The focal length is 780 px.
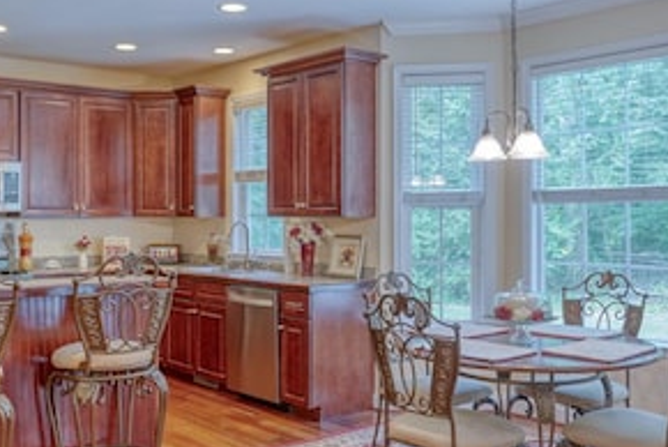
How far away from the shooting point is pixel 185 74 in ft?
24.2

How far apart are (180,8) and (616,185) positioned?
9.73 feet

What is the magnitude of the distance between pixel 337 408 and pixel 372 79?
7.52ft

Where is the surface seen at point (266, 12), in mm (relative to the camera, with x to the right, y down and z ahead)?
(-462, -1406, 5212)

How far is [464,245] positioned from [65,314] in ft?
9.74

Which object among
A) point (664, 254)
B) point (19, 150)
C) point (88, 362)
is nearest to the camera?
point (88, 362)

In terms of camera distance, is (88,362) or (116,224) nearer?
(88,362)

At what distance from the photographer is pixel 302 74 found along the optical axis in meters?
5.70

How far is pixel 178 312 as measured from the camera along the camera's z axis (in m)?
6.29

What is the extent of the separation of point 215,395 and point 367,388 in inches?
46.6

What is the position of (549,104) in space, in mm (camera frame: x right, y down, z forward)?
(1415, -789, 5357)

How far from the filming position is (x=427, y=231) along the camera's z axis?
5632mm

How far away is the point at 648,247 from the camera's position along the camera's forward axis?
4884 mm

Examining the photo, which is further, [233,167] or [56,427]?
[233,167]

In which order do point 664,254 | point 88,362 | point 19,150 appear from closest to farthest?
point 88,362
point 664,254
point 19,150

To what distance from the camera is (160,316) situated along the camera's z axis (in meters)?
3.35

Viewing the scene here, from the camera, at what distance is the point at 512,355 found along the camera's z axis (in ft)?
11.0

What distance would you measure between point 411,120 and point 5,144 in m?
3.26

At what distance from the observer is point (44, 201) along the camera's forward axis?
6.42 meters

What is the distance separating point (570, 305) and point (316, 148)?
2037 mm

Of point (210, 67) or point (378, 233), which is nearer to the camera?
point (378, 233)

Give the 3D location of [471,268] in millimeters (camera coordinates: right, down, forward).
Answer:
(935, 311, 5540)

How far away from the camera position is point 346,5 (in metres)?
5.12
